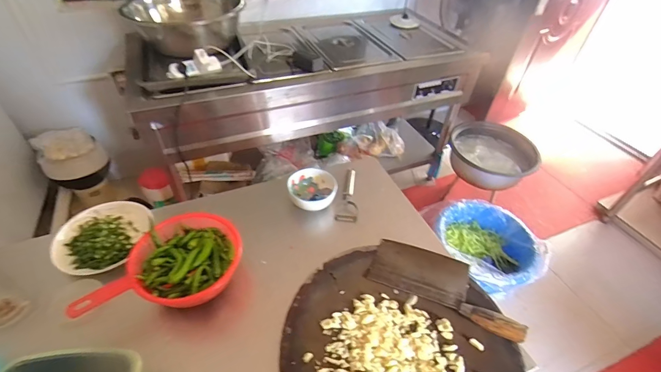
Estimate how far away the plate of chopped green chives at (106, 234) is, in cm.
69.0
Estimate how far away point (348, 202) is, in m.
0.812
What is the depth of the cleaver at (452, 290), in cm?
60.1
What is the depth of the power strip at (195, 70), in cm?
114.5
